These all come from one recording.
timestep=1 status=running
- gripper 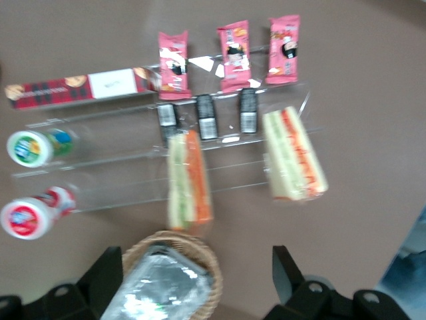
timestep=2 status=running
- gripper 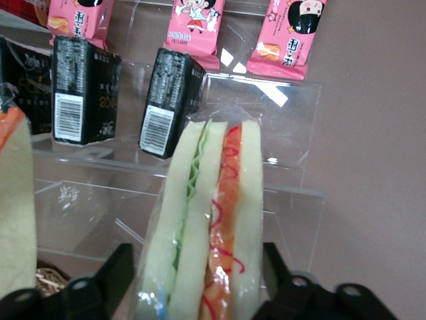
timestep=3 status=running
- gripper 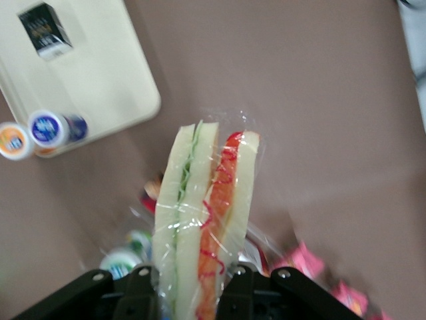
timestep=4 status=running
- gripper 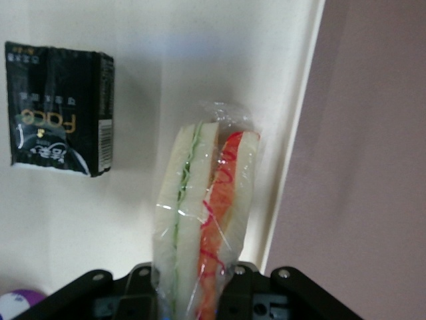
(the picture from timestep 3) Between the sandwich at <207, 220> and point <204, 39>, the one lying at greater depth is point <204, 39>.
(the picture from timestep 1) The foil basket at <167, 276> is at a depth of 55.1 centimeters.
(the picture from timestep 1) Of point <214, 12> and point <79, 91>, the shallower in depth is point <79, 91>.
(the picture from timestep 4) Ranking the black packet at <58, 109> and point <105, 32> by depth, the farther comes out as point <105, 32>.
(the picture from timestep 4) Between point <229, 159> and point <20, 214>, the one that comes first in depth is point <229, 159>.
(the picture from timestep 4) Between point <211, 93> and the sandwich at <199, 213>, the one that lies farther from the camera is point <211, 93>.
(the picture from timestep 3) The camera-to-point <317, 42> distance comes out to 45.1 centimeters.
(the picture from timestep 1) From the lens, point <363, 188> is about 58.2 centimeters away.
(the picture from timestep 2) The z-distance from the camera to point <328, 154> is 31.2 centimeters.
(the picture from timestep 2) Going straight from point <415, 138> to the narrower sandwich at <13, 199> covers 39.7 centimeters.
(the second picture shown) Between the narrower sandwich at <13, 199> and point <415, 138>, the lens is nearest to the narrower sandwich at <13, 199>.
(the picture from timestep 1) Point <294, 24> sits 45.9 centimeters from the camera.
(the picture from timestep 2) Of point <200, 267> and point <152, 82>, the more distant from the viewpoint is point <152, 82>.
